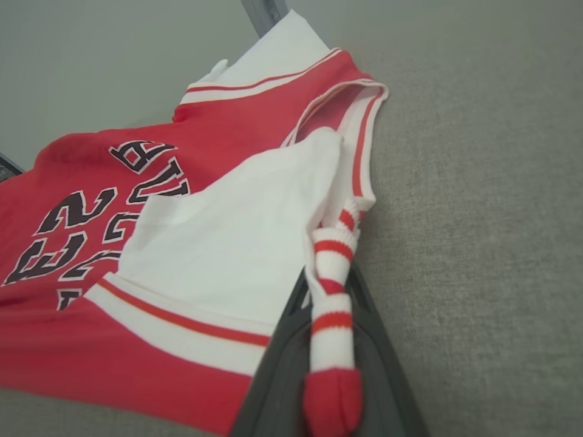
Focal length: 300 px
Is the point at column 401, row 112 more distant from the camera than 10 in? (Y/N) N
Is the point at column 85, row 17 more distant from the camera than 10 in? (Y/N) Y
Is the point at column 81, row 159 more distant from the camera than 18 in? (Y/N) N
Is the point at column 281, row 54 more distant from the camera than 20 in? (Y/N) N
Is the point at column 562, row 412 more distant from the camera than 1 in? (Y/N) Y
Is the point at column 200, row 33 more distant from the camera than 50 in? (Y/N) N
